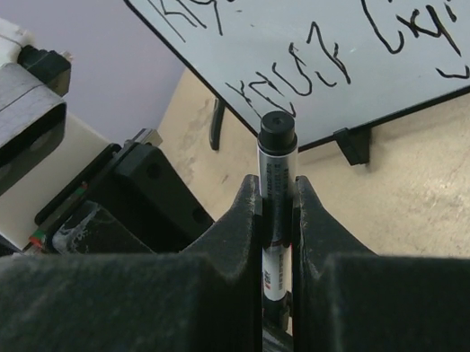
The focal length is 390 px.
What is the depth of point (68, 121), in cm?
17.1
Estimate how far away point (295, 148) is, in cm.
10.6
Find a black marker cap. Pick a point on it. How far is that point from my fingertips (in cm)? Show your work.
Where the fingertips would meet: pixel (278, 211), depth ≈ 14.8 cm
Black marker cap: pixel (277, 136), depth ≈ 10.0 cm
Ahead = object depth - fingertip depth = 10.0 - 14.8 = -4.8 cm
Right of the fingertips ≈ 0.0 cm
Down from the fingertips ≈ -2.7 cm
Straight-line distance = √(ahead² + right² + down²) = √((-4.8)² + 0.0² + (-2.7)²) = 5.5 cm
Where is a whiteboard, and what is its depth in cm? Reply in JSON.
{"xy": [341, 22], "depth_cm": 24.7}
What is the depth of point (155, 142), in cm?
20.2
